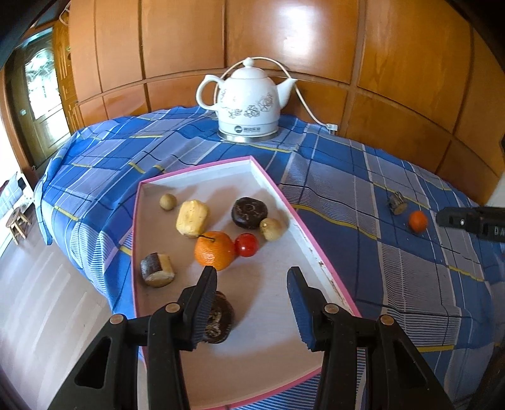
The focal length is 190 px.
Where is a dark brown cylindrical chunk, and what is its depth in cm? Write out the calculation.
Position in the image: (248, 211)
Opposite edges: (232, 207), (263, 218)
Size in pixels = sqrt((263 - 232)^2 + (218 - 207)^2) = 33 px
True size: about 3.9 cm
Distance = focal length * true size / size in pixels = 190 * 3.9 / 33 = 22.5 cm
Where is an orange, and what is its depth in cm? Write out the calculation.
Position in the image: (214, 248)
Opposite edges: (196, 243), (235, 256)
Size in pixels = sqrt((235 - 196)^2 + (256 - 243)^2) = 41 px
True size: about 4.1 cm
Distance = focal length * true size / size in pixels = 190 * 4.1 / 41 = 19.0 cm
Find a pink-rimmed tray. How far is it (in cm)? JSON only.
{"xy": [264, 358], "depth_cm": 14.0}
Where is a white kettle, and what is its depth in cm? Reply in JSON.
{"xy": [249, 103], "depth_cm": 34.9}
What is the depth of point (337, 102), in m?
0.44
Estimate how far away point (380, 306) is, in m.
0.17
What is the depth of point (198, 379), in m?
0.12
